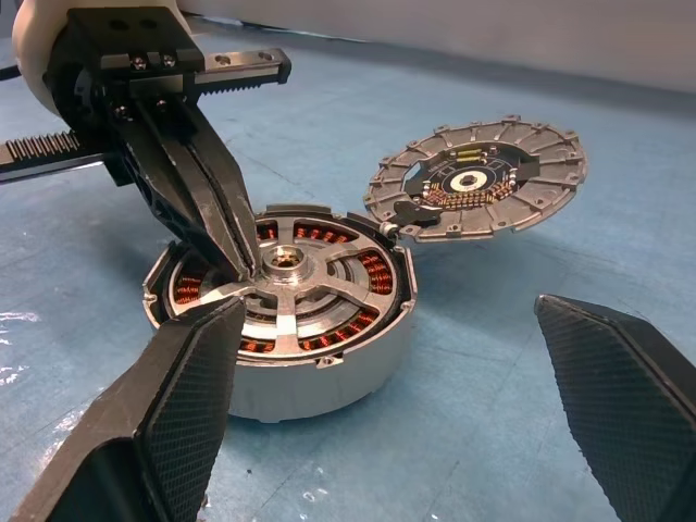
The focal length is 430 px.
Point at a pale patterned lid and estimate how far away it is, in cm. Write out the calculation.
Position in the image: (475, 178)
Endpoints: (364, 196), (585, 164)
Size in the image = √((585 − 364)² + (196 − 164)²) = 223 px
True size ≈ 9.3 cm
Distance = focal length × true size ÷ size in the image = 430 × 9.3 ÷ 223 = 17.9 cm
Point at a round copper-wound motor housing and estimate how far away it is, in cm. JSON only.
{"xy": [314, 382], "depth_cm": 12.4}
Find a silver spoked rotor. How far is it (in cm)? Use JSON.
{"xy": [286, 286], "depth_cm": 15.3}
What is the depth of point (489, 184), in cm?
19.2
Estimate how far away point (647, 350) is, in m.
0.07
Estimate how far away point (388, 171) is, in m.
0.22
